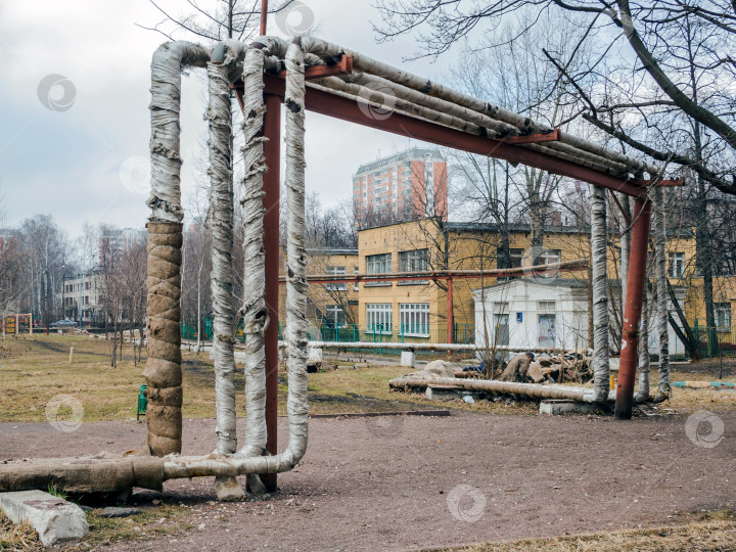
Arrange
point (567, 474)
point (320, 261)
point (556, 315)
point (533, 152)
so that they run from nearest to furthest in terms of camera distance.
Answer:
point (567, 474), point (533, 152), point (556, 315), point (320, 261)

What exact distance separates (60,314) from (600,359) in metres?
72.1

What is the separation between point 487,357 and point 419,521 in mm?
11240

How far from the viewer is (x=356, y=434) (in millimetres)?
9366

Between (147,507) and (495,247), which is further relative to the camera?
(495,247)

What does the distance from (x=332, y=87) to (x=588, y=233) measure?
2009 centimetres

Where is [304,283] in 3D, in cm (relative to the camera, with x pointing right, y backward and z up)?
(-58, -583, -7)

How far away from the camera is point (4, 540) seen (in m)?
3.90

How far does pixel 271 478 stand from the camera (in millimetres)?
5772

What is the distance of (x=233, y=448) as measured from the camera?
222 inches

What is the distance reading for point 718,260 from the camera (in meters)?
13.8

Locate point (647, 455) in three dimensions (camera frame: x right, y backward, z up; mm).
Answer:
(3480, -7981, -2233)

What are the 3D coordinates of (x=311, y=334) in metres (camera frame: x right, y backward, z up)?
(-3.39, -38.06, -3.51)

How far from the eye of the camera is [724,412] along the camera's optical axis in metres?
11.7

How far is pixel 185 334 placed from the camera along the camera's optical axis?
4691cm

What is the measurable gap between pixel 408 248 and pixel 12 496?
31834 millimetres

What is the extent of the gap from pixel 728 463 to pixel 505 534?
4.21 meters

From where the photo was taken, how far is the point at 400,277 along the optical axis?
27642 millimetres

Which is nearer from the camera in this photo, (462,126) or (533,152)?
(462,126)

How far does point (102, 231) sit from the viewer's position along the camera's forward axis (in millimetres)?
76582

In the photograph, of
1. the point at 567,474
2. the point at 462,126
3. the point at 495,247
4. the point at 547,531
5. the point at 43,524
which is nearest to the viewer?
the point at 43,524

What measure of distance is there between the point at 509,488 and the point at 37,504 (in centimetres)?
412

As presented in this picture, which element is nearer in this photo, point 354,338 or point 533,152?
point 533,152
